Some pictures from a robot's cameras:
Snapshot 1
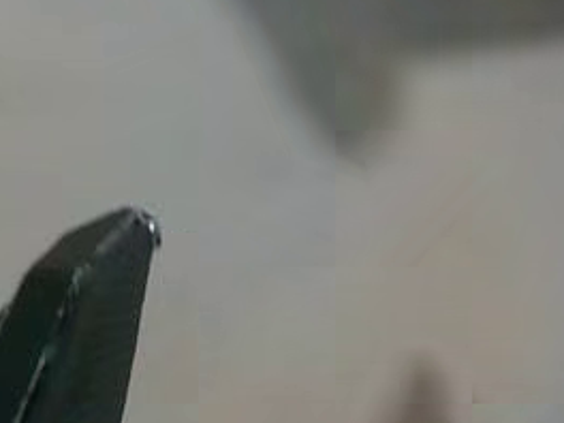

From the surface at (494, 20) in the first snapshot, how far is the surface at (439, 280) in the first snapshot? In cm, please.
5.8cm

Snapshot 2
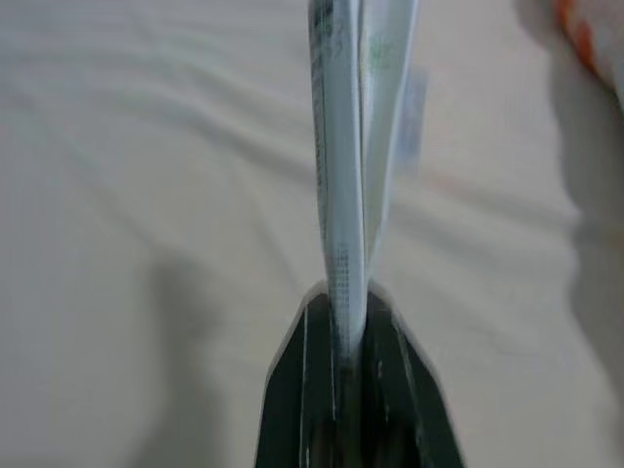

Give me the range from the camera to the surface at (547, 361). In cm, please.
21.5cm

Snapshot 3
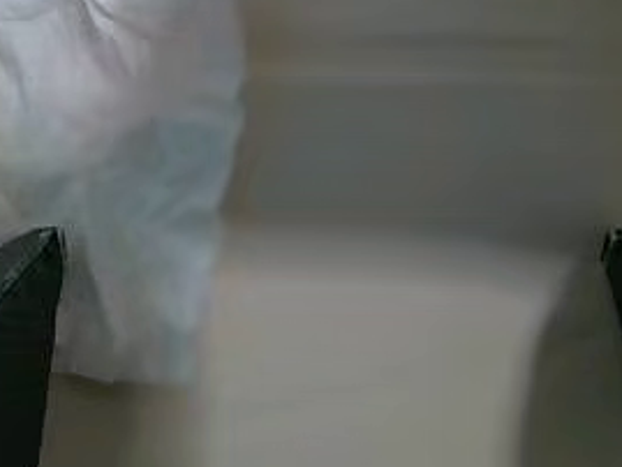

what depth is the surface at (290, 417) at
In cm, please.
10.8cm

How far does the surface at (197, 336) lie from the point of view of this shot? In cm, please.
10.9cm

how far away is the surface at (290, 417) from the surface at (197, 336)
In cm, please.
1.4cm

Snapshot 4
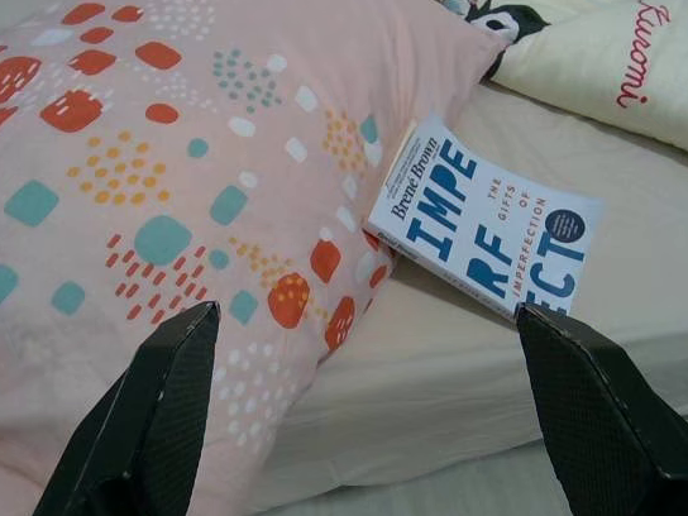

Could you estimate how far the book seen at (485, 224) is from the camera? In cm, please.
47.3cm

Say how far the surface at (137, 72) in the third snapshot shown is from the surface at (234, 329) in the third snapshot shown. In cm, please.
3.3cm

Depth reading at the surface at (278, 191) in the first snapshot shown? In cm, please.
15.9cm

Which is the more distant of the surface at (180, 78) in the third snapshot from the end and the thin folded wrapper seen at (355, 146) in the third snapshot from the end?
the surface at (180, 78) in the third snapshot from the end

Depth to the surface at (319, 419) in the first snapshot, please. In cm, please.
15.1cm

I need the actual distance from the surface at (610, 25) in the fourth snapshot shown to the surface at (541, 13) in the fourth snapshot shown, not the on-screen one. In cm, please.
8.7cm

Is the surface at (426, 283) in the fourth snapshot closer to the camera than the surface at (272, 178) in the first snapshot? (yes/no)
no

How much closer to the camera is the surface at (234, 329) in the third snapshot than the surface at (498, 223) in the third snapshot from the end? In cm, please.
16.3cm

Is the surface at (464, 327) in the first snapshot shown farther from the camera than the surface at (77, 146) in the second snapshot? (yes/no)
no

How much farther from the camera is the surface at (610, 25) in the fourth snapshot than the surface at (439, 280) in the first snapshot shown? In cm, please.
45.7cm

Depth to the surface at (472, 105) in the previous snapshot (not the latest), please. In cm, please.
11.4cm

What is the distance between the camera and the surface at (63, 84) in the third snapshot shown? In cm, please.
11.0cm

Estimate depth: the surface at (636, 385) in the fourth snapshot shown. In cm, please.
8.1cm

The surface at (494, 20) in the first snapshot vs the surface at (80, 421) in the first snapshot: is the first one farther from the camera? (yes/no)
yes

